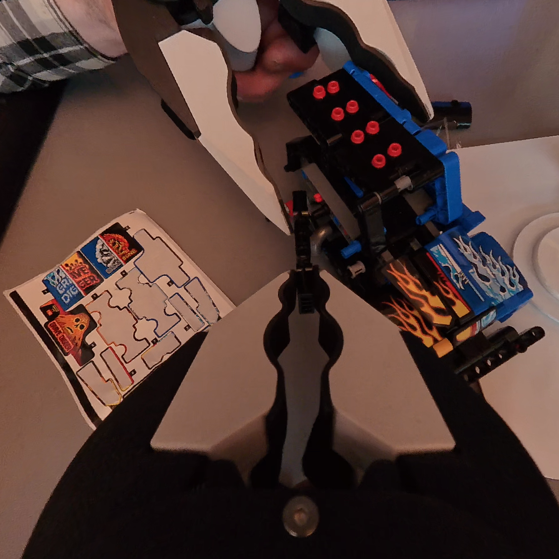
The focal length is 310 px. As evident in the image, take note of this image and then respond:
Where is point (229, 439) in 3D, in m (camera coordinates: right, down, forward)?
(-0.010, 0.034, 0.063)

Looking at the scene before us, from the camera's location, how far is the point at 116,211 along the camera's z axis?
253 millimetres

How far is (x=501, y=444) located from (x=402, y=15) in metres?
0.400

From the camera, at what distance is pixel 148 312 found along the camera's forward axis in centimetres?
21.5

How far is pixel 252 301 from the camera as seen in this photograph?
109 mm

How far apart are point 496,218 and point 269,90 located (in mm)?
180

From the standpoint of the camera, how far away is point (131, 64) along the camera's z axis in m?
0.324

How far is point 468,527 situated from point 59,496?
70mm

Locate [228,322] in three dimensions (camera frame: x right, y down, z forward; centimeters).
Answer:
(-1.6, 1.4, 9.9)

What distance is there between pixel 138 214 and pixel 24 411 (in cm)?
14.7

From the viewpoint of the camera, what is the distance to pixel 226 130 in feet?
0.519

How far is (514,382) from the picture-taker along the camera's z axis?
0.165m

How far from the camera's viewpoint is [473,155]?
23.5 cm

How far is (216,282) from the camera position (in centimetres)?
21.9

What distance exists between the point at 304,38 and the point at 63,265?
215mm

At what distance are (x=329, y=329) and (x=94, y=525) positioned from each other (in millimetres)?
72

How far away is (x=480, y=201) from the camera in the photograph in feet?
0.715

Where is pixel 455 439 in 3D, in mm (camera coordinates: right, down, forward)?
(37, 34, 60)
